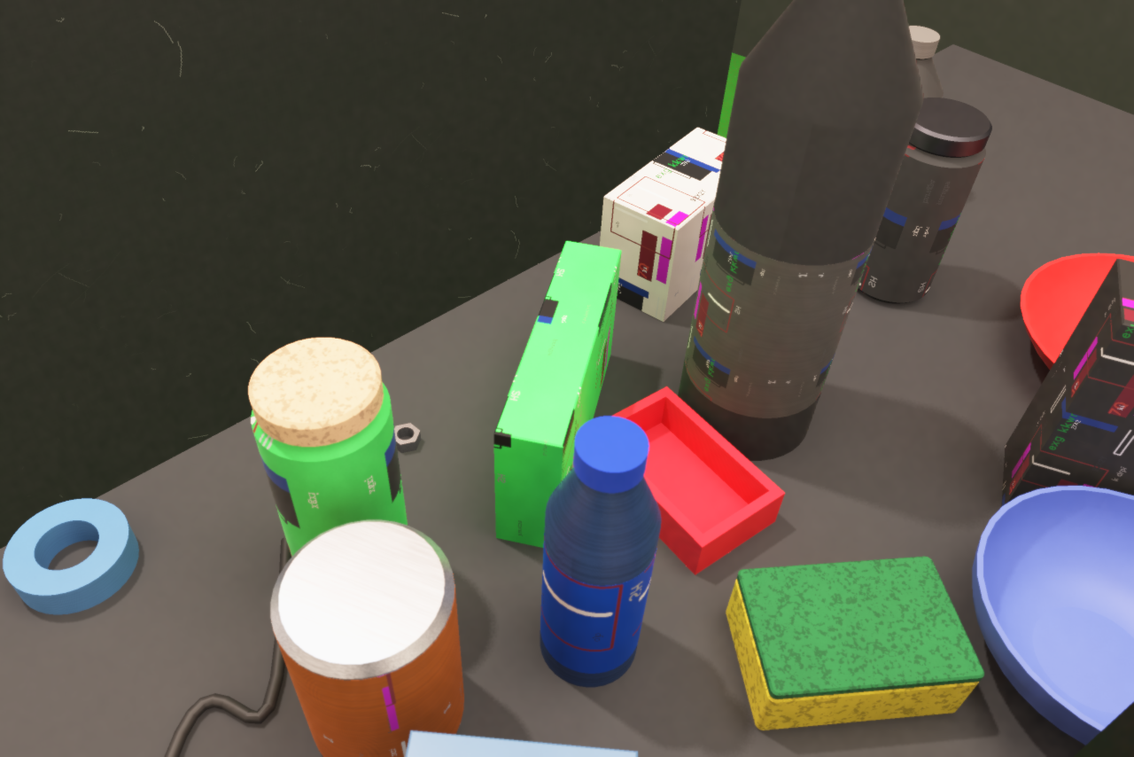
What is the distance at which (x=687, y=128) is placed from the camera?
4.236 feet

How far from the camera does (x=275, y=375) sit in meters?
0.39

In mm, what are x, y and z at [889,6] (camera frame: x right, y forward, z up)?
(141, 388, 162)

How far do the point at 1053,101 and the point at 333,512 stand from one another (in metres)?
0.88

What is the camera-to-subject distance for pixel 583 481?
14.14 inches

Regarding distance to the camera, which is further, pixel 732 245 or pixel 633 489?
pixel 732 245

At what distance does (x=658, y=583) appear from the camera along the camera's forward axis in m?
0.50

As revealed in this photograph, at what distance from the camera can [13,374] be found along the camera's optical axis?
778 mm

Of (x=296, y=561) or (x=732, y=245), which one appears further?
(x=732, y=245)

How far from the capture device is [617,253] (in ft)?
1.83

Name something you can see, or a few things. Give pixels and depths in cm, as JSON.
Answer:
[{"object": "can", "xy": [370, 637], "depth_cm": 34.7}, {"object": "bottle", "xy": [598, 555], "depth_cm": 37.2}]

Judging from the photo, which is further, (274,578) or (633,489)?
(274,578)

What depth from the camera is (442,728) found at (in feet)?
1.33

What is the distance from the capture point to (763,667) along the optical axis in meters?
0.42

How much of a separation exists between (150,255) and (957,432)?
68.7 cm

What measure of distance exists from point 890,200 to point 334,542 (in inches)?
17.87

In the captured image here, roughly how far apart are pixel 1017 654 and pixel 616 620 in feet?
0.62

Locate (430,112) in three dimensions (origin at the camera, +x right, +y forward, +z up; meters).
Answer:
(-0.145, 0.942, 0.281)
